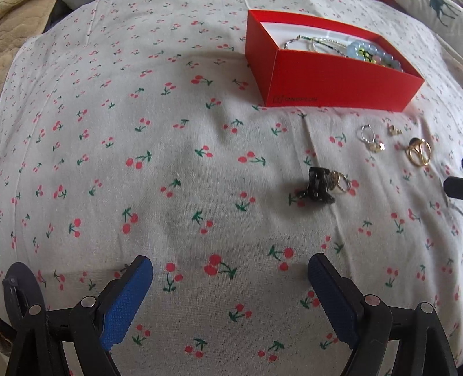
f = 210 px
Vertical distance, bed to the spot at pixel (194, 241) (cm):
0.0
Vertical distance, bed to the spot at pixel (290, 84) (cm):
2.1
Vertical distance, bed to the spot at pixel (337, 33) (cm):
3.7
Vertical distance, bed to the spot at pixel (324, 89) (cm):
1.7
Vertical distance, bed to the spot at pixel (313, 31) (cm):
3.5
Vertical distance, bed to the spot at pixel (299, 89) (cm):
1.5
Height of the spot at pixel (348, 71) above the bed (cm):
4.0
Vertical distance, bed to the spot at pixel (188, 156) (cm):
0.0
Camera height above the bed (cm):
12.6
